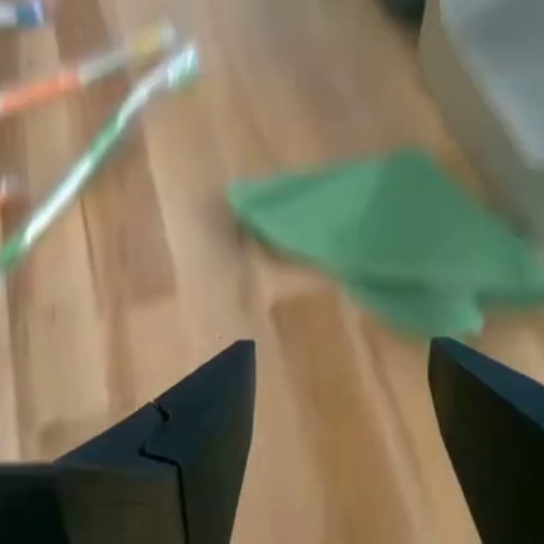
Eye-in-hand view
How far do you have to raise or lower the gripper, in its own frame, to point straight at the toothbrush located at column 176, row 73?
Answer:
Target offset 0.066 m up.
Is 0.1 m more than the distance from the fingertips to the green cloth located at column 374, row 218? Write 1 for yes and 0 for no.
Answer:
0
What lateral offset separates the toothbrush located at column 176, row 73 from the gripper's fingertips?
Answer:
0.095 m left, more or less.
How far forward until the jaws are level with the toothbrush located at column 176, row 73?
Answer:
I'd say 0.246 m.
